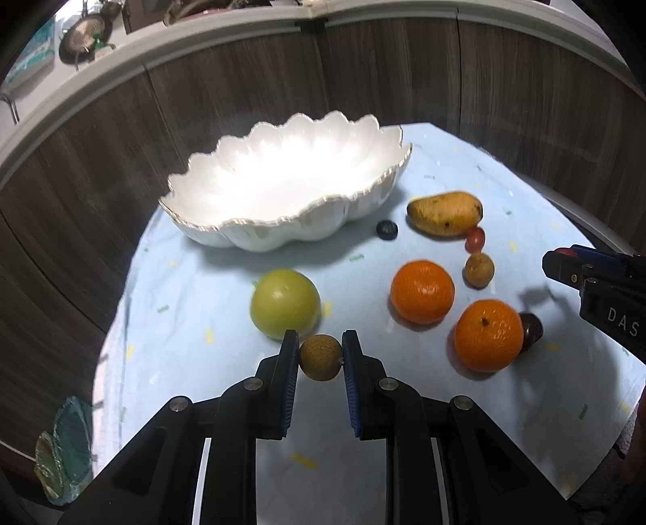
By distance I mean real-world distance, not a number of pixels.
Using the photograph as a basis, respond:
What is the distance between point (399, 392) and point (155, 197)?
1.760 feet

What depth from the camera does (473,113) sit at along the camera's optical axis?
348 mm

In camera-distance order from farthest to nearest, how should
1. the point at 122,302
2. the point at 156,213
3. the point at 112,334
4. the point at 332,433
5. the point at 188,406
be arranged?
the point at 156,213 → the point at 122,302 → the point at 112,334 → the point at 332,433 → the point at 188,406

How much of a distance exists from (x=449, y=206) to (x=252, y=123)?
19.40 inches

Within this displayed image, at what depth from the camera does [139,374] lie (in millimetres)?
160

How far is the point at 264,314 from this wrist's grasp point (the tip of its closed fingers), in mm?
38

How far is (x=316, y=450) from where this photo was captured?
0.387 ft

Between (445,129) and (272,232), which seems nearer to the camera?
(272,232)

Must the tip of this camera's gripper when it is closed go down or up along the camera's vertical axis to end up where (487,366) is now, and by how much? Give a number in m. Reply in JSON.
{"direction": "down", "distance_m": 0.019}

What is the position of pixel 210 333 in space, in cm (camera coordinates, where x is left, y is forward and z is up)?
(8.8, 18.3, -4.8)

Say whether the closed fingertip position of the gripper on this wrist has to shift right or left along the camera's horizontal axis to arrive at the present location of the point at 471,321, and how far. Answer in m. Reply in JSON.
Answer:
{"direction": "right", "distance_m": 0.089}

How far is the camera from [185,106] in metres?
0.35

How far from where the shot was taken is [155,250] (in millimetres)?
264

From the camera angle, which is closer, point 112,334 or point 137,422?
point 137,422

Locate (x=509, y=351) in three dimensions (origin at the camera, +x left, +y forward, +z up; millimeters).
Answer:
(-108, 105, -44)

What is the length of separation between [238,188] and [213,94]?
0.934ft

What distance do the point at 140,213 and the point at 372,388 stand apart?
1.744ft

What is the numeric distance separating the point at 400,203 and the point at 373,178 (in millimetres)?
45

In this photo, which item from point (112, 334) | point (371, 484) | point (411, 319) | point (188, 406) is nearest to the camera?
point (188, 406)

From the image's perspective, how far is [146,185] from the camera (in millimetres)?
384

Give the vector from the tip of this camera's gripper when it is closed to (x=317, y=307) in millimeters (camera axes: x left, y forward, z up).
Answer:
(1, 32, 13)

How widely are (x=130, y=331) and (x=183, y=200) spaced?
0.513 feet

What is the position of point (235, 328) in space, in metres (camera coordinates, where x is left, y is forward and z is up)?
(0.066, 0.184, -0.043)

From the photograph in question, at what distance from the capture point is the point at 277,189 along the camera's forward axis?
0.30m

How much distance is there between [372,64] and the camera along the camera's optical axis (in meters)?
0.42

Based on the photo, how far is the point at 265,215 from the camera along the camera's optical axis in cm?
26.8

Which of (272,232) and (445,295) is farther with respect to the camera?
(272,232)
